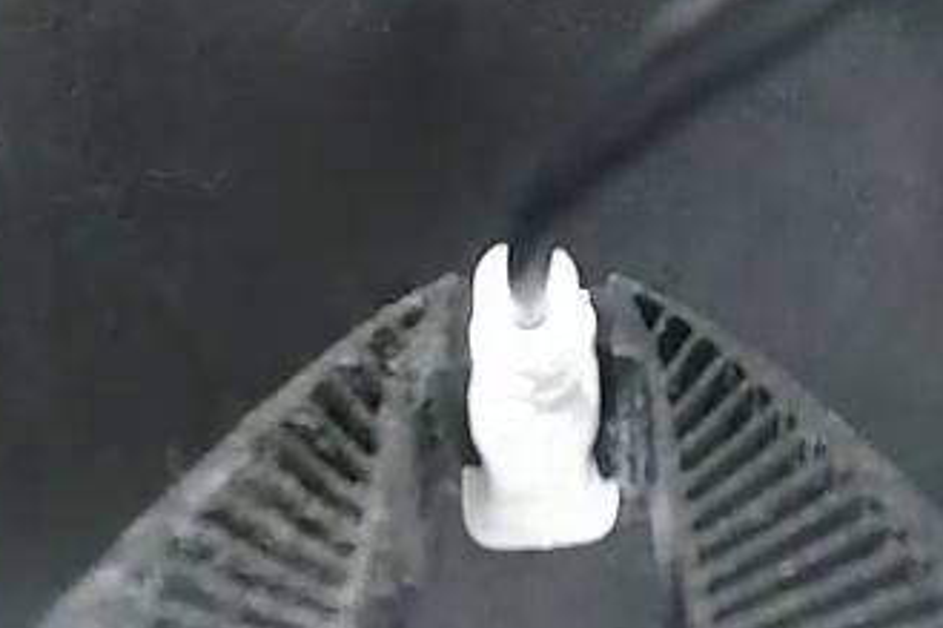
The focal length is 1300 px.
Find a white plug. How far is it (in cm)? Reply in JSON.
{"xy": [534, 460], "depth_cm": 12.5}
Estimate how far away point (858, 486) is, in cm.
10.0
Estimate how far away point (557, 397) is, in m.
0.122
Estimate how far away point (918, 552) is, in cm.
9.3
